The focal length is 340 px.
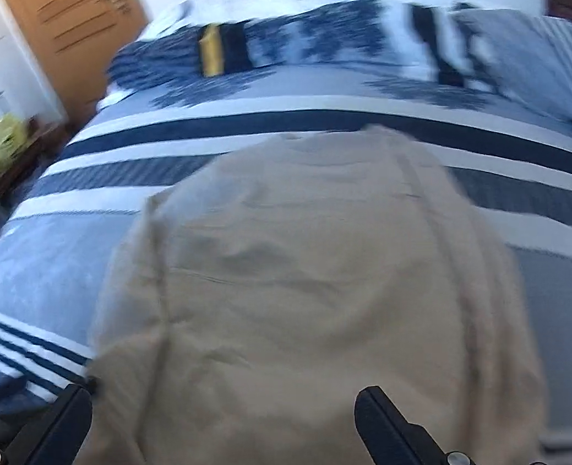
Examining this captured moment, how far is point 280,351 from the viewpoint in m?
0.297

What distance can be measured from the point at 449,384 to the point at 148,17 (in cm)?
221.6

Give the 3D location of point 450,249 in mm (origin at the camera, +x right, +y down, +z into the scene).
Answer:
(192, 13, 363)

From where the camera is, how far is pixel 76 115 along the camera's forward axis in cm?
217.7

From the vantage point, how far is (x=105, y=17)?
160.8cm

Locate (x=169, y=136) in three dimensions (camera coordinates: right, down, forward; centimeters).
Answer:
(-25.3, -22.5, 71.4)

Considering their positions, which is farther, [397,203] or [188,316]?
[397,203]

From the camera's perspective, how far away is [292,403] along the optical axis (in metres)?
0.262

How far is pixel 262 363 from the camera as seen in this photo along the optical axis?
0.947 feet

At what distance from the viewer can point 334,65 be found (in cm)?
88.8

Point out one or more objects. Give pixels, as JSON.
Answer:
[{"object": "pillows", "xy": [521, 55]}]

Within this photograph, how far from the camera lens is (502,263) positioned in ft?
1.142

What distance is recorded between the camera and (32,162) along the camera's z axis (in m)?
1.399

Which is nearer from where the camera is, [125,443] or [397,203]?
[125,443]

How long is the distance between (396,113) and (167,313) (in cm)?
58.6

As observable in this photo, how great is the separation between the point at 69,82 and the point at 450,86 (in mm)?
2410

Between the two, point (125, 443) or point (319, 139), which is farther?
point (319, 139)

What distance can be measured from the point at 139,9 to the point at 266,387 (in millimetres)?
2176
